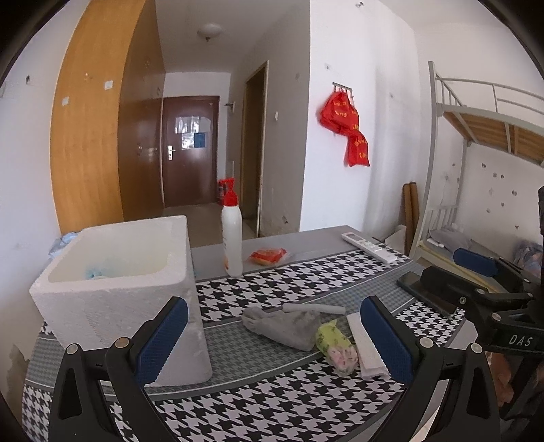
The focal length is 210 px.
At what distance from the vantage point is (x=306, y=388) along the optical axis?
20.7 centimetres

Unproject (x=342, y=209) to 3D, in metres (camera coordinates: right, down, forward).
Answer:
(0.584, -0.231, 1.704)

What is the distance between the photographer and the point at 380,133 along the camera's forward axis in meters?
1.574

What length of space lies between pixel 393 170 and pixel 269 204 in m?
1.353

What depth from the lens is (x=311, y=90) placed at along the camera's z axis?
1196mm

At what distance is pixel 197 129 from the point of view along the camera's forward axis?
3.176 meters

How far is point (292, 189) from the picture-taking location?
1619 mm

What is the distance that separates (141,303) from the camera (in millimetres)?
136

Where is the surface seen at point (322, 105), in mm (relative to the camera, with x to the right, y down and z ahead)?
(349, -943, 1272)

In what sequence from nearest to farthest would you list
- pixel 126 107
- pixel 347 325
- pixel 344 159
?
pixel 347 325 → pixel 126 107 → pixel 344 159

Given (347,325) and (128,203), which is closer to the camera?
(347,325)

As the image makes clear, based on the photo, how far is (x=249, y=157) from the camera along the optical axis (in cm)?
269.3

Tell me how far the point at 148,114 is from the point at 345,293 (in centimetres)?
254.6

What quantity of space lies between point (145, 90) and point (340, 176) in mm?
2076

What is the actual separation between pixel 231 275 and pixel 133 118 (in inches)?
66.12

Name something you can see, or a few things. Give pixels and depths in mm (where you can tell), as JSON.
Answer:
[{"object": "folded white tissue", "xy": [366, 343], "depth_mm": 255}, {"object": "bunk bed", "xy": [483, 143]}, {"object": "white roll", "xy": [315, 308], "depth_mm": 333}, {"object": "white foam box", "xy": [119, 282], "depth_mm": 130}, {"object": "grey cloth", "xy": [286, 325], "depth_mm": 286}, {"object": "small green-and-pink soft pouch", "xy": [335, 347], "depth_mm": 243}]

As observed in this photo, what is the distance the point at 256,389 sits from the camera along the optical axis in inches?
8.07

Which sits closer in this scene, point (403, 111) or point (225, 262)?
point (225, 262)
